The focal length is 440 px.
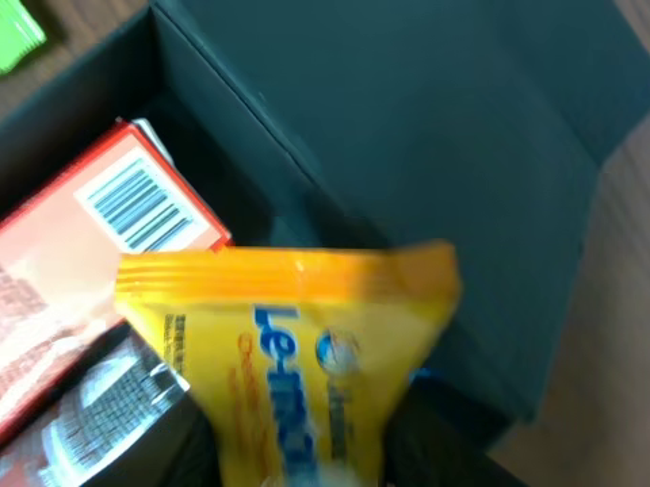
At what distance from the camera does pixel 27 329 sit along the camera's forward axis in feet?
0.47

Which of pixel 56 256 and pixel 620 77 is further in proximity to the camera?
pixel 620 77

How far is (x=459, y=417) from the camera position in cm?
18.5

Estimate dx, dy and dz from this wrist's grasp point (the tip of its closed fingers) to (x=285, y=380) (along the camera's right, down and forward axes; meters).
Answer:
(0.000, -0.012, -0.022)

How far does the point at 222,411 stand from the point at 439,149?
0.483 feet

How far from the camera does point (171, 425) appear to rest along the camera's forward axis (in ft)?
0.22

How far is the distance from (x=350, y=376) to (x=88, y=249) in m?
0.12

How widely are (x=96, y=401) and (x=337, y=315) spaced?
0.378 ft

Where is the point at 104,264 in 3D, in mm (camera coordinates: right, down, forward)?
(-78, 7, 150)

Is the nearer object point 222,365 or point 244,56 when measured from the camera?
point 222,365

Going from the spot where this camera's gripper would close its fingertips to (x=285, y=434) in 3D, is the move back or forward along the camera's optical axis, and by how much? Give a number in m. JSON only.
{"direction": "back", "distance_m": 0.021}

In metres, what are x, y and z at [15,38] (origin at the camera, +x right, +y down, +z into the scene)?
(-0.128, -0.085, 0.172)

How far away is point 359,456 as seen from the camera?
2.92 inches

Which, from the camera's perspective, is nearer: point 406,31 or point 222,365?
point 222,365

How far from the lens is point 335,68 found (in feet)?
0.54

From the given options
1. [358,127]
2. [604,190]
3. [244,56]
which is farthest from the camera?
[604,190]

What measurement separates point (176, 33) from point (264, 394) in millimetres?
114

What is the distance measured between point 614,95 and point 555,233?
0.394ft

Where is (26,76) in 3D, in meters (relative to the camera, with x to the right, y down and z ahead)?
(-0.135, -0.075, 0.188)

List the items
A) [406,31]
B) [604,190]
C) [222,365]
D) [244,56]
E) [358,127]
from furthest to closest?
[604,190] > [406,31] > [358,127] > [244,56] > [222,365]

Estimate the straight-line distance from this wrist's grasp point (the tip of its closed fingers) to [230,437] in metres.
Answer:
0.02

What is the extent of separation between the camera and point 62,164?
165mm

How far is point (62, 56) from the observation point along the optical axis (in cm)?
19.2

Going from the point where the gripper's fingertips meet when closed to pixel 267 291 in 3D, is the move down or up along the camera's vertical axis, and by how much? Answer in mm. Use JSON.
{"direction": "up", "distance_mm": 26}

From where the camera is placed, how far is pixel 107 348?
0.15 metres

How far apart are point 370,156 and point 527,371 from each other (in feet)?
0.34

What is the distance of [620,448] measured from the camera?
0.947 ft
